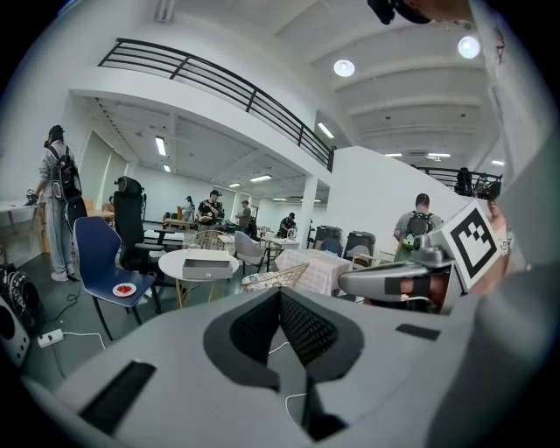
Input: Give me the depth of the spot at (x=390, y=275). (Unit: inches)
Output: The spot at (x=390, y=275) has a depth from the camera of 4.2 inches.
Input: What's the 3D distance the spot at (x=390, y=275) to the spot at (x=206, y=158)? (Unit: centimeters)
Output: A string stretched from the spot at (x=390, y=275) to the spot at (x=206, y=158) would measure 495.4 centimeters.
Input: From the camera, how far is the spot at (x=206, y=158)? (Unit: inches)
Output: The estimated depth of the spot at (x=206, y=158) from the camera is 147.6 inches.
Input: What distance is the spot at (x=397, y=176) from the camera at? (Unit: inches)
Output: The distance between the lens and the spot at (x=397, y=176) is 107.1 inches.
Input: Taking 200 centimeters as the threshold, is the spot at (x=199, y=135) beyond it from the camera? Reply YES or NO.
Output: YES.
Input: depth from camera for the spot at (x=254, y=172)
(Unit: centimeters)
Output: Measured from the camera, the spot at (x=254, y=172) is 461.9 centimeters away.
